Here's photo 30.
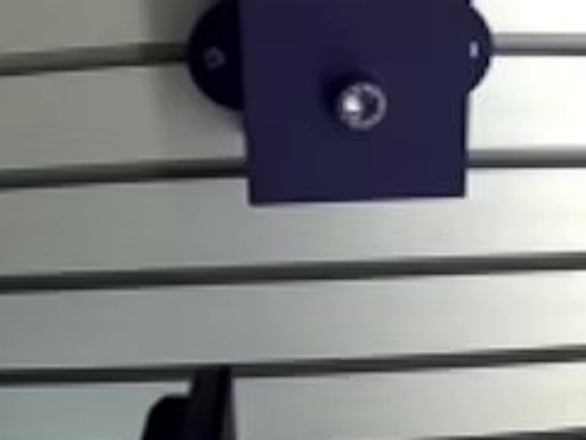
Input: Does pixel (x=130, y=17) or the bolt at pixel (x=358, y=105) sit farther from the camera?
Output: pixel (x=130, y=17)
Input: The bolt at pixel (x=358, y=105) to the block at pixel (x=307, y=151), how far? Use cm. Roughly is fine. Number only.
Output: 2
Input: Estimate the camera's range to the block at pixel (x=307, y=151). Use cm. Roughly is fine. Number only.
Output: 31
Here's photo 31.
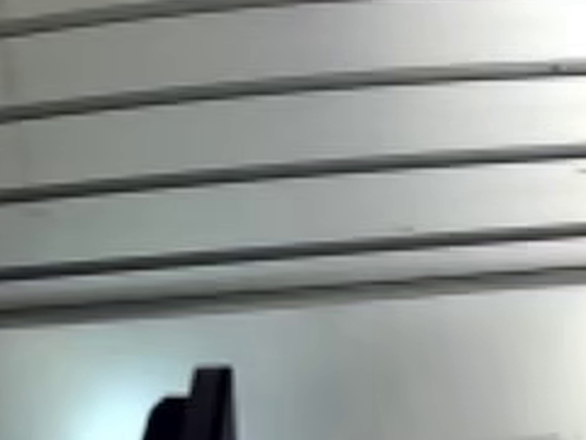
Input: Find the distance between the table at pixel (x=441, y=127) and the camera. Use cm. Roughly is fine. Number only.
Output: 53
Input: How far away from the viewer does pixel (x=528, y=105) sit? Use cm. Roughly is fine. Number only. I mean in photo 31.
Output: 52
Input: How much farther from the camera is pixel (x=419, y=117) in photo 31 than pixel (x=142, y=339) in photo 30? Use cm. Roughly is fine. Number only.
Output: 11
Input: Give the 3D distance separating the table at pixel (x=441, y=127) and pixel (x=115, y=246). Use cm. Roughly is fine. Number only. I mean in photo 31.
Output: 20
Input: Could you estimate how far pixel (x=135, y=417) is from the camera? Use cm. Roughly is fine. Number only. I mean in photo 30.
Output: 44
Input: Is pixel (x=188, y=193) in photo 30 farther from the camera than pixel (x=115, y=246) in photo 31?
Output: No.
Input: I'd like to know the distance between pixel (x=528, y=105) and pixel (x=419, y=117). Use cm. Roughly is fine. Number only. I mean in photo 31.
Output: 6
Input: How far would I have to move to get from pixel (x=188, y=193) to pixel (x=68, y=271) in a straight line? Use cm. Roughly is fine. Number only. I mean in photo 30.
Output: 7
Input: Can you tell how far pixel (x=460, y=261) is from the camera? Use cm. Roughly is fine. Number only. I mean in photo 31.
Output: 56
